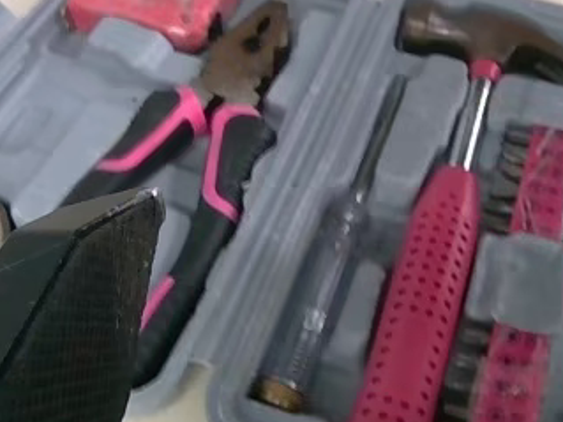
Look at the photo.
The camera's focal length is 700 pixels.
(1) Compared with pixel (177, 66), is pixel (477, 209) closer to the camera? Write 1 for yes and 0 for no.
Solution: 1
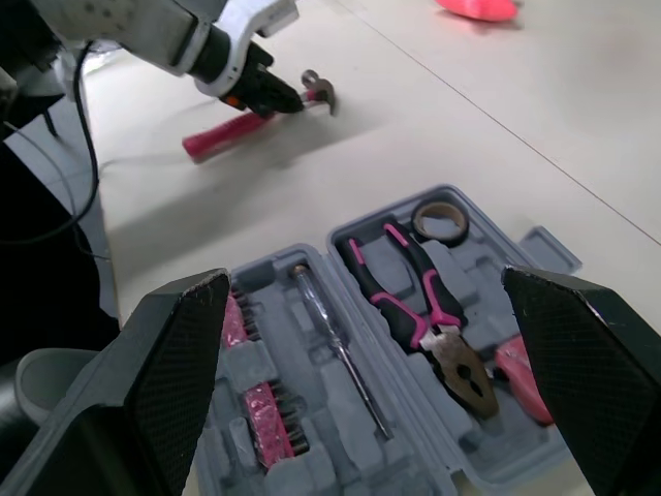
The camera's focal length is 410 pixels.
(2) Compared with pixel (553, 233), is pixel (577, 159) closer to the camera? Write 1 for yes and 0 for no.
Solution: 0
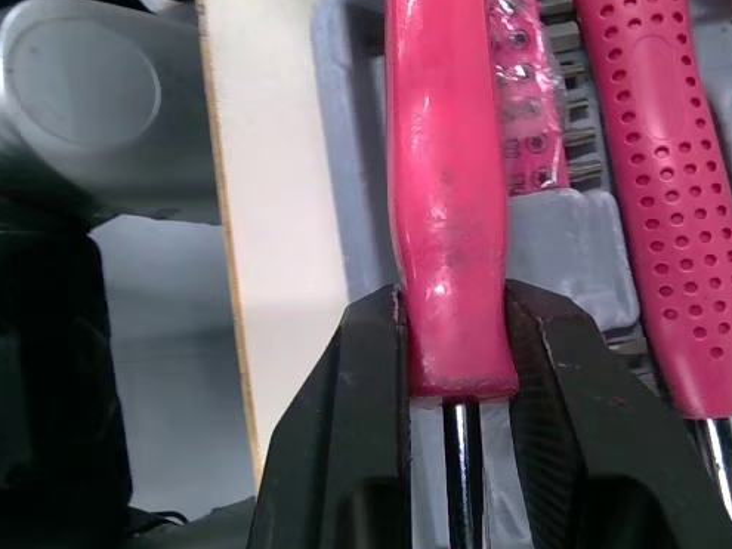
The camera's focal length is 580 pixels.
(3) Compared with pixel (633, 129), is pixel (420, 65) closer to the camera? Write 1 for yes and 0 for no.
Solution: 1
